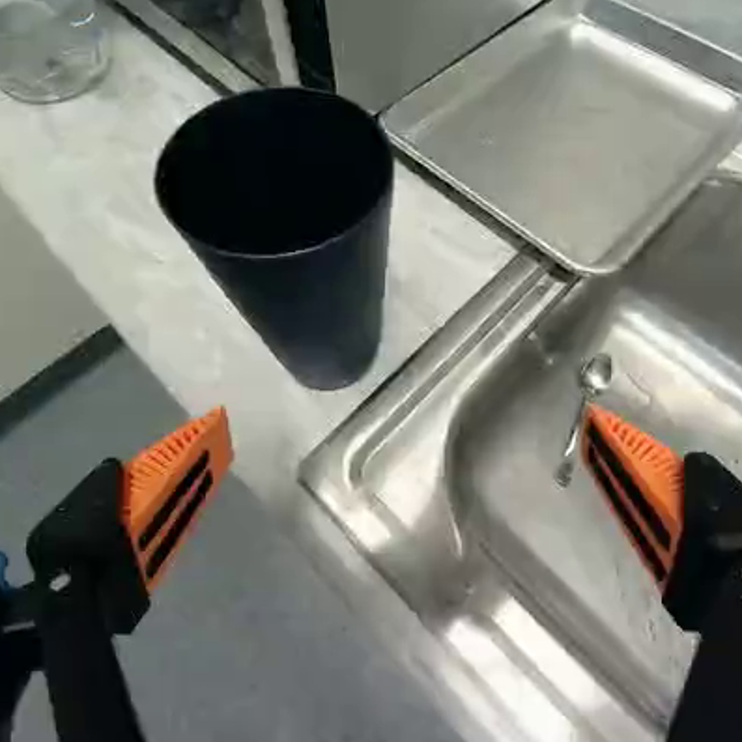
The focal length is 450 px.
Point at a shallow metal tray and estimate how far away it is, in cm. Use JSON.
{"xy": [591, 114], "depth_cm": 41.7}
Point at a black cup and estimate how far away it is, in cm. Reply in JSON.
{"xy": [275, 180], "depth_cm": 21.8}
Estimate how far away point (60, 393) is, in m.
1.076
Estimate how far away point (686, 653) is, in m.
0.408
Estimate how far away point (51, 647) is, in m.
0.089
